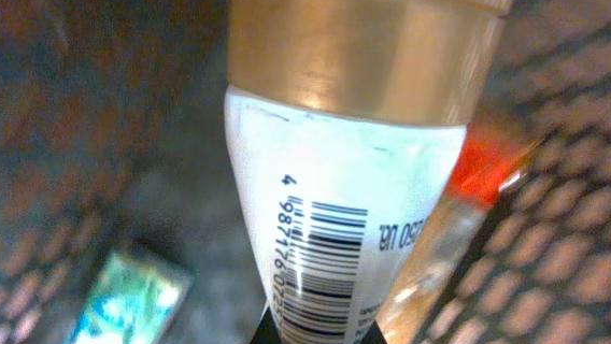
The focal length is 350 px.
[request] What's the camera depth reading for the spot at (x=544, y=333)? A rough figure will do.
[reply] 7 in
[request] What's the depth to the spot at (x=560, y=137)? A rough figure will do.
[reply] 8 in
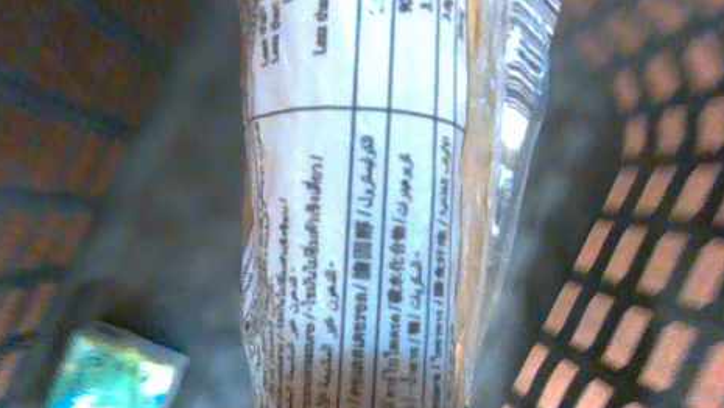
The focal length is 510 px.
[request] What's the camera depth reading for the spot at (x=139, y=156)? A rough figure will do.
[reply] 10 in
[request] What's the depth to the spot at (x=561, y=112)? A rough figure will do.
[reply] 11 in
